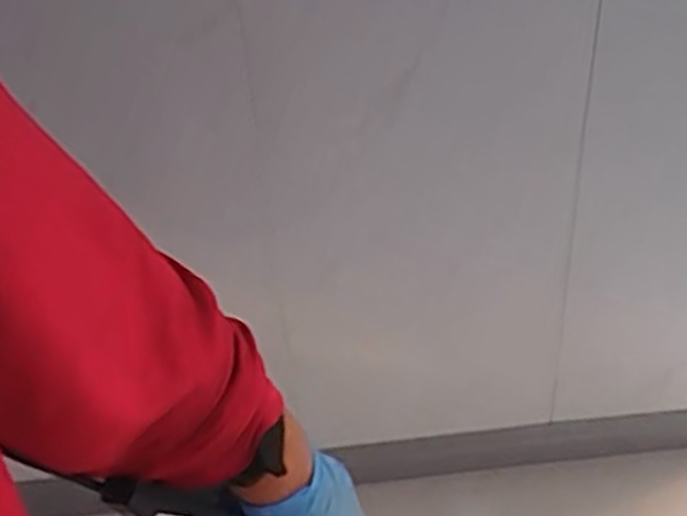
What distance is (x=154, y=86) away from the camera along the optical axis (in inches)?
50.72

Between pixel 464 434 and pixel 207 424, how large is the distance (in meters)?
0.983

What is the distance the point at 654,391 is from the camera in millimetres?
1352

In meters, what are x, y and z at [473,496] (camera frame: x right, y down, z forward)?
(0.206, 0.376, 1.439)

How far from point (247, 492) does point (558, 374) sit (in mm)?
917

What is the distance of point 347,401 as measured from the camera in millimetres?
1403

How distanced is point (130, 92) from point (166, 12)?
0.193 meters

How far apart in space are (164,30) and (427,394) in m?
0.649

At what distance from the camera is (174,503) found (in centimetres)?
49.4

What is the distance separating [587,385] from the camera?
135.7cm

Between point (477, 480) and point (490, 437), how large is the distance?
93mm

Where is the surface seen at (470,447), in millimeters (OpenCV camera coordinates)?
(197, 293, 1409)

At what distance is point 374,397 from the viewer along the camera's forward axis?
1.405m

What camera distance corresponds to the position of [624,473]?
4.634 feet

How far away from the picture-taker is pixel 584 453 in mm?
1414

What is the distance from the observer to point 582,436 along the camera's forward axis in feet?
4.569

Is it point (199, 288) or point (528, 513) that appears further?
point (528, 513)

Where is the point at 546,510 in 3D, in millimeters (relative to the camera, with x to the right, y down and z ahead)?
(317, 393, 1414)

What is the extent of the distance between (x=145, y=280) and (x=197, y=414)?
87 millimetres
